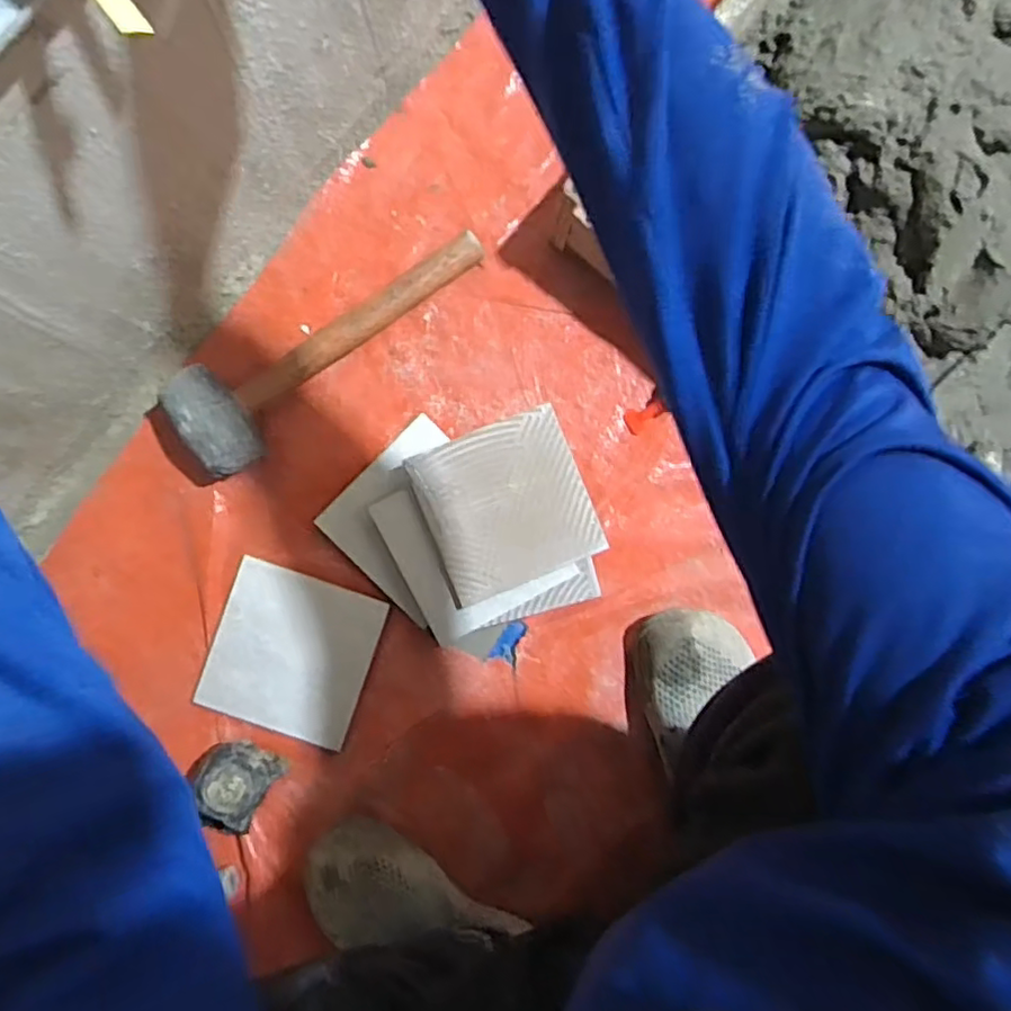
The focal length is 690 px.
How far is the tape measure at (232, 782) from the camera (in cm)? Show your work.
Opposite edges: (255, 744), (203, 824)
Real span ≈ 8.9 cm
Span in pixels = √((255 − 203)² + (824 − 744)²) = 95 px
Depth = focal length × real span ÷ span in pixels = 690 × 8.9 ÷ 95 = 64.6 cm
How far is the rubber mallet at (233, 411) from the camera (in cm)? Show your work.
Opposite edges: (164, 416), (484, 255)
Real span ≈ 33.6 cm
Span in pixels = √((484 − 164)² + (416 − 255)²) = 358 px
Depth = focal length × real span ÷ span in pixels = 690 × 33.6 ÷ 358 = 64.8 cm
